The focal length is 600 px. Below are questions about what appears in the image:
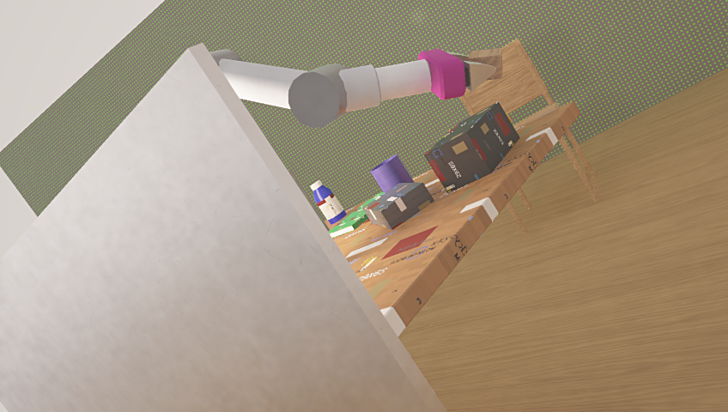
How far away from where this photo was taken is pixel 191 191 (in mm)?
705

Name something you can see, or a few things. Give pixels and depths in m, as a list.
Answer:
- bottle (327, 202): 1.539 m
- box (472, 148): 0.991 m
- mug (391, 173): 1.247 m

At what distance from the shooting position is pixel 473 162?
3.289 feet

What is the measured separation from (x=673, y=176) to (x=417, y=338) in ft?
4.346

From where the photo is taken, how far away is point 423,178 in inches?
53.32

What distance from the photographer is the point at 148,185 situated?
0.751m

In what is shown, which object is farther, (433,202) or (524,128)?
(524,128)

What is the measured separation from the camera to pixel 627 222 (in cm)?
246.2

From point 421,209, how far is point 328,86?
36.4 cm

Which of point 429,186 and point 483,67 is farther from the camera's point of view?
point 429,186

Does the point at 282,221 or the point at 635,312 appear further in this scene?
the point at 635,312

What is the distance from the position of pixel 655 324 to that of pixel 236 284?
1.420 metres

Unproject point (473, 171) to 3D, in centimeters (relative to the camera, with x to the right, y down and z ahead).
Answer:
(18.5, -5.9, 101.0)

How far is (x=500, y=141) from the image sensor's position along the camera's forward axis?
3.480 ft

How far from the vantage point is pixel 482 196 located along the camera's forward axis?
886mm

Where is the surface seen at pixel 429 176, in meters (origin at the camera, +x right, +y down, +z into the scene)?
(0.147, -0.066, 1.338)

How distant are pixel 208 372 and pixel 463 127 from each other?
591mm

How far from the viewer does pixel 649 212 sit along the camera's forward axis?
7.958 ft
